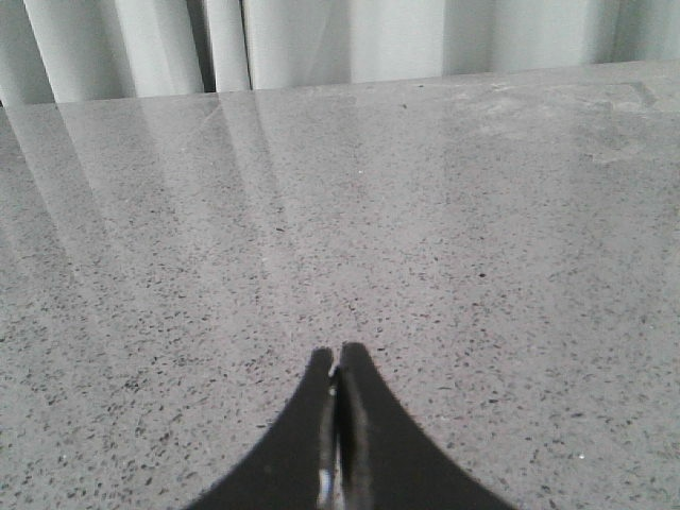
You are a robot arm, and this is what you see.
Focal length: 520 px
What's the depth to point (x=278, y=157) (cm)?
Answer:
43.3 centimetres.
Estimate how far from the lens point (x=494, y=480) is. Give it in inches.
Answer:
6.6 inches.
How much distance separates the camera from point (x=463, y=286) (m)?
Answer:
0.257 metres.
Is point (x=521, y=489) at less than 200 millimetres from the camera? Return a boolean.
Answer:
True
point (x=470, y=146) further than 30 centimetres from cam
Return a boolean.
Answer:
True
